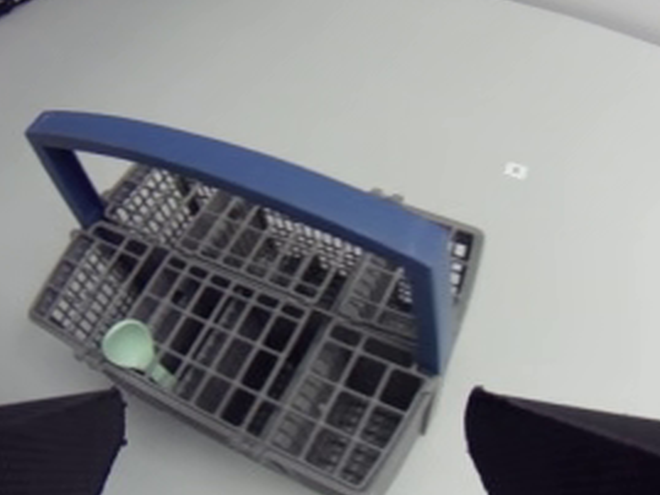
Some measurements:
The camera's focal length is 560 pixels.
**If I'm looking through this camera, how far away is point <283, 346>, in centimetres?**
It's about 28 centimetres away.

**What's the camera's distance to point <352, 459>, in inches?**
About 9 inches.

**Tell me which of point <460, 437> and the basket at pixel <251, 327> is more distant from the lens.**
Farther: point <460, 437>

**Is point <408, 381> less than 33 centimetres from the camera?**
Yes.

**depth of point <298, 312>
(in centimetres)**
It's roughly 27 centimetres from the lens.

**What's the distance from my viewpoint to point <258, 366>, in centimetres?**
About 27 centimetres.

